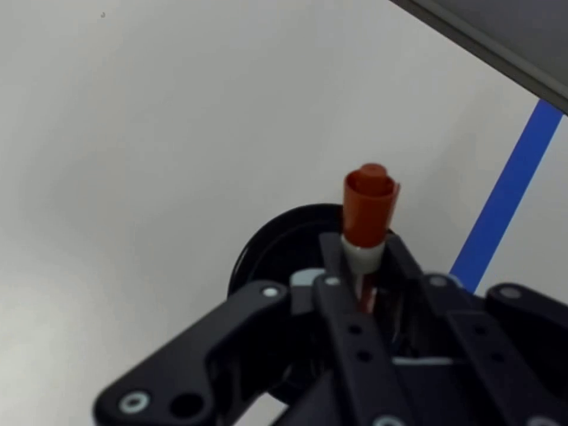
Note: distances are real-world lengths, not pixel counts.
A straight line from the spot at pixel column 420, row 174 to the spot at pixel column 29, row 332 would be 30 cm long.
In this image, the depth of the spot at pixel column 420, row 174 is roughly 33 cm.
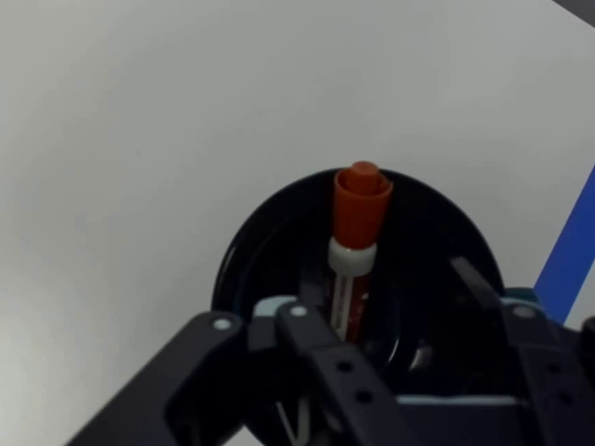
A straight line from the spot at pixel column 235, row 252 to the spot at pixel column 393, row 45 would be 18 cm long.
In this image, the depth of the spot at pixel column 393, row 45 is roughly 29 cm.
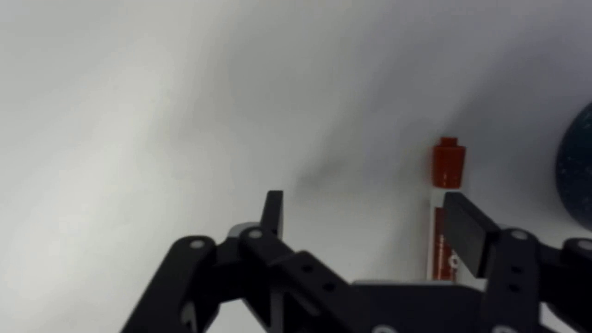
A straight line from the spot at pixel column 166, row 143 to the spot at pixel column 282, row 66 would be 8 cm long.
In this image, the depth of the spot at pixel column 152, row 129 is roughly 19 cm.
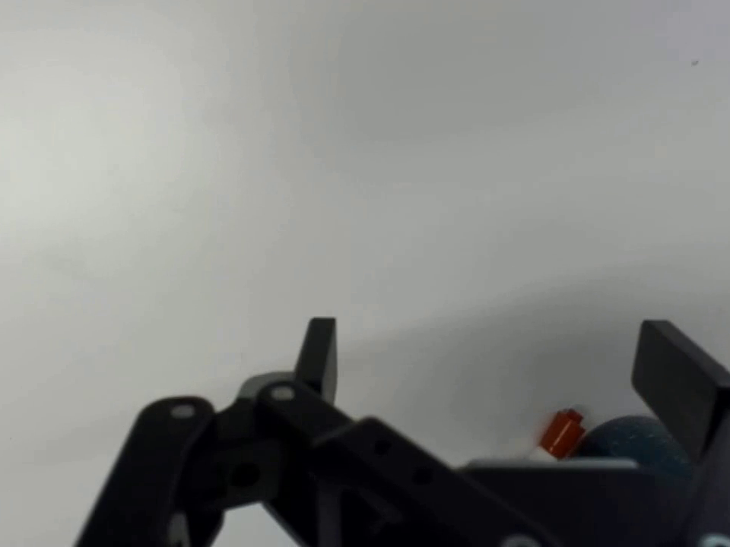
A straight line from the spot at pixel column 271, row 282 to the spot at pixel column 45, row 87 would be 15 cm long.
In this image, the depth of the spot at pixel column 245, row 77 is roughly 29 cm.
